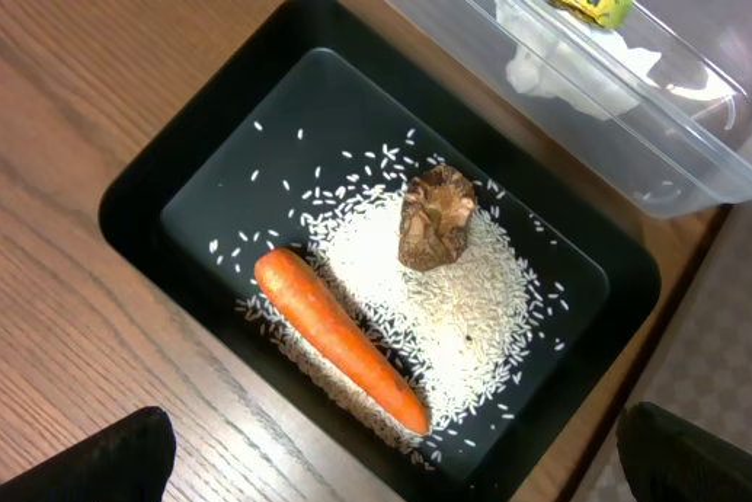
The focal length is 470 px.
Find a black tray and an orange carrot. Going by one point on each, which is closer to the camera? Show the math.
Black tray: at (314, 79), depth: about 30.5 cm
Orange carrot: at (296, 290), depth: about 26.0 cm
Compare the depths: 26.0 < 30.5
Closer to the camera: orange carrot
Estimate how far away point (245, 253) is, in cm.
29.0
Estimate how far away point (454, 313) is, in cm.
28.8
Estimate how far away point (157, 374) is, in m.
0.284
